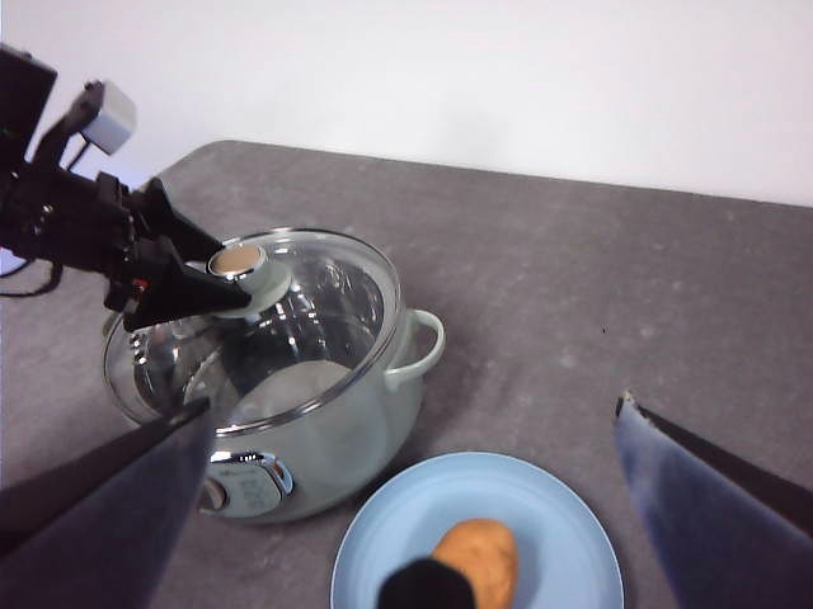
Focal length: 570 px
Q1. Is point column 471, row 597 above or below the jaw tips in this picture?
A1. Point column 471, row 597 appears below the jaw tips in the picture.

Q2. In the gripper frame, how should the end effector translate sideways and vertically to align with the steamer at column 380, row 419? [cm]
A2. The in-plane displacement from the gripper axis to the steamer at column 380, row 419 amounts to 2.7cm left and 17.1cm down.

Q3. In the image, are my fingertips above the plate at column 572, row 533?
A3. Yes.

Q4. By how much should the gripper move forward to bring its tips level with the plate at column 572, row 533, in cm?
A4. To be level with the plate at column 572, row 533, the gripper must still advance 22.4cm.

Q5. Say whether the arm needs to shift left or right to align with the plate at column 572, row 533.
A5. Compared with the jaws, the plate at column 572, row 533 is off to the right.

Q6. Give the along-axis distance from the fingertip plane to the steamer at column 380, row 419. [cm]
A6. Ignoring sideways offset, the steamer at column 380, row 419 is ahead of the fingertips along the tool axis by 26.3cm.

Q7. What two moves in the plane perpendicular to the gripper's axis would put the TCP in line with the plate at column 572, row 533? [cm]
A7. The sideways and vertical offset from the gripper's axis to the plate at column 572, row 533 is 11.7cm right and 24.6cm down.

